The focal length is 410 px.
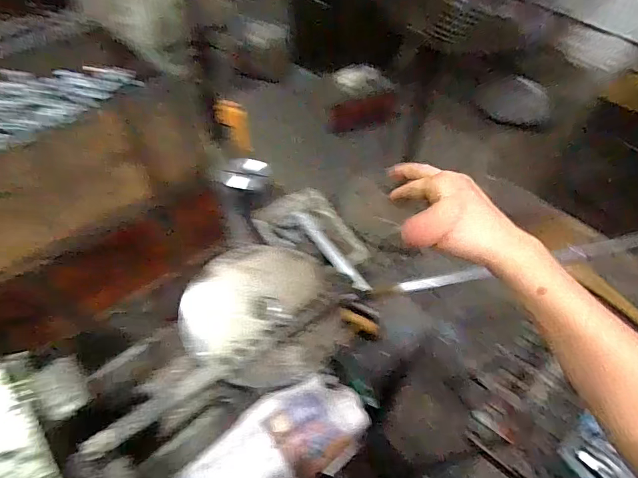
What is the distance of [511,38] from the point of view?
191.8 cm

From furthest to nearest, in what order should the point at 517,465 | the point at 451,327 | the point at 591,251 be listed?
1. the point at 591,251
2. the point at 451,327
3. the point at 517,465

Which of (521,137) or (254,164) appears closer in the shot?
(254,164)

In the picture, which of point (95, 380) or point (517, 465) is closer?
point (95, 380)

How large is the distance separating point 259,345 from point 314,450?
0.178m

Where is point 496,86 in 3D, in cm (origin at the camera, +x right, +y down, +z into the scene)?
(86.2, -74.2, 201.4)

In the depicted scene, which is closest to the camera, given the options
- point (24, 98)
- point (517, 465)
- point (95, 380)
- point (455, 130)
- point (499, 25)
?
point (95, 380)

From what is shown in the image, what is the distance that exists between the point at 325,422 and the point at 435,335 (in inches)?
35.89

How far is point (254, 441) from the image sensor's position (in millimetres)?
523

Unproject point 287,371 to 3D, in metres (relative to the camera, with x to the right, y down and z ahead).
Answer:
(-0.035, 0.148, 0.465)

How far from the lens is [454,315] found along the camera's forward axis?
135.5 cm

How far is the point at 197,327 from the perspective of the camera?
50.5 centimetres

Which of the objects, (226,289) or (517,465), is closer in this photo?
(226,289)

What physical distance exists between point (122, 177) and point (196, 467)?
0.370 m

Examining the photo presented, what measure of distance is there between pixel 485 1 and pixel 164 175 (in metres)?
1.929

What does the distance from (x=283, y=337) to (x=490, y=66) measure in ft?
6.480

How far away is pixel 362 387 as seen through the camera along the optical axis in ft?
1.926

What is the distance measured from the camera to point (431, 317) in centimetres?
139.5

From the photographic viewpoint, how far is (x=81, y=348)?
0.599m

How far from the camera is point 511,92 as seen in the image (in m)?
1.976

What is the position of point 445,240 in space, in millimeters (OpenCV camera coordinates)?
(106, 1, 348)

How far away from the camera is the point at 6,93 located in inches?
20.01

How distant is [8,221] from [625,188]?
1.868m
